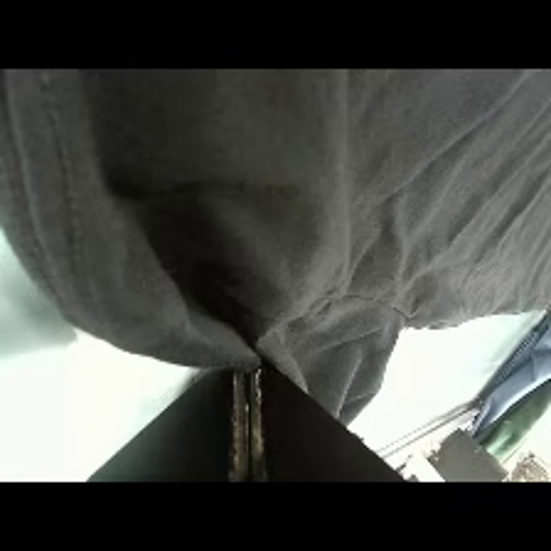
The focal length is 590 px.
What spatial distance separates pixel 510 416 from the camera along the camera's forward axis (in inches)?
28.63

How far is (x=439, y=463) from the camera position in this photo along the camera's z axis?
2.091 ft

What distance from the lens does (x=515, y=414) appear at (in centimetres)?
72.6

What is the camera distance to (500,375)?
678mm

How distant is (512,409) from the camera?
28.67 inches

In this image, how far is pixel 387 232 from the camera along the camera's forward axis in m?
0.21

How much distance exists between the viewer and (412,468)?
0.61 m

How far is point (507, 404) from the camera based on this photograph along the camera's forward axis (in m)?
0.70

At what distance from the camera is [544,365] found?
0.67 meters
